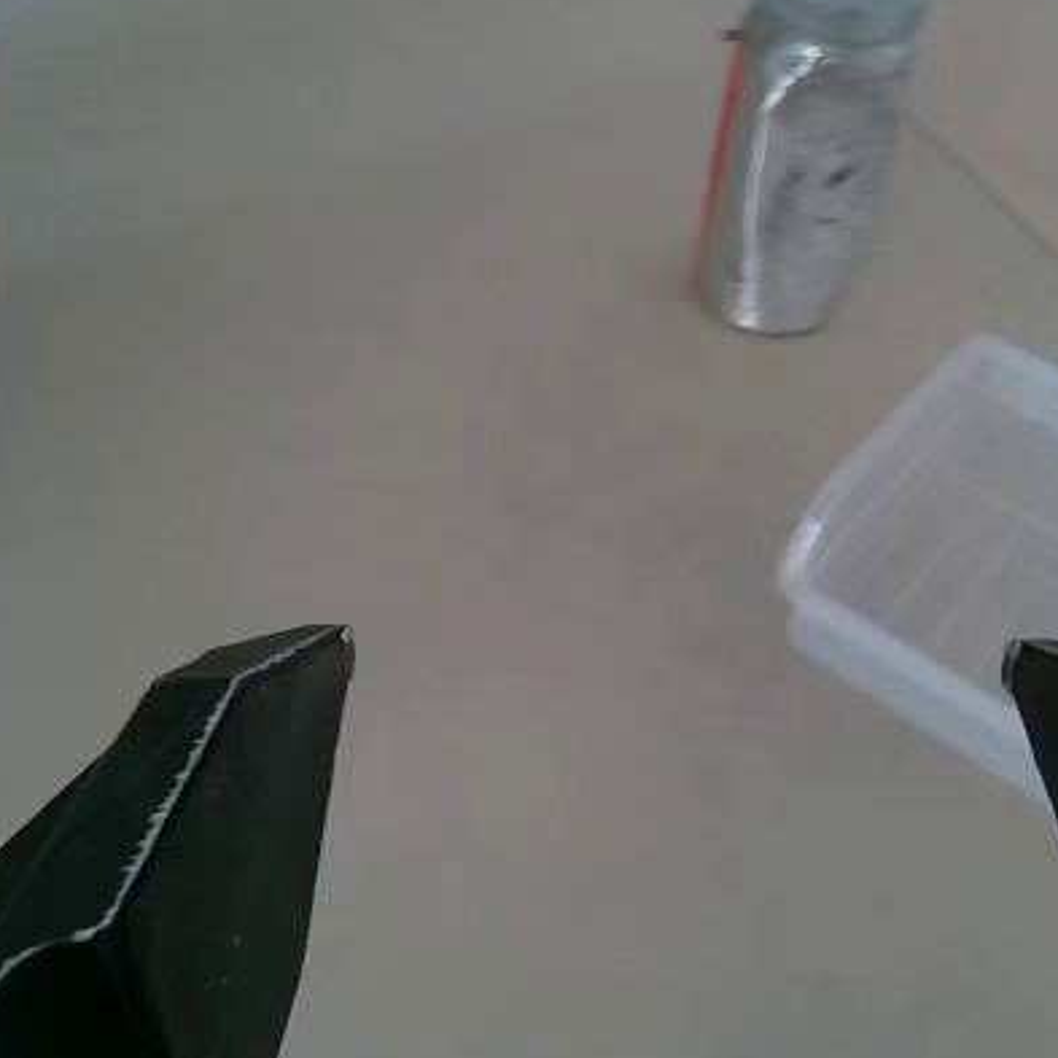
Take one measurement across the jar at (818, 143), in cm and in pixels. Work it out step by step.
Real span ≈ 5.6 cm
Opposite edges: (716, 120), (889, 160)
Span in pixels = √((889 − 716)² + (160 − 120)²) = 178 px
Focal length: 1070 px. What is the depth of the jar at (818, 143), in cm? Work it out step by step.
Depth = focal length × real span / span in pixels = 1070 × 5.6 / 178 = 33.7 cm
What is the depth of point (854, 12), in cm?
29.8
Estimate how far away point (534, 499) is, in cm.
30.7
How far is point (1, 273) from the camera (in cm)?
34.5
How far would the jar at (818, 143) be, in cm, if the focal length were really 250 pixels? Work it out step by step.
Depth = focal length × real span / span in pixels = 250 × 5.6 / 178 = 7.9 cm
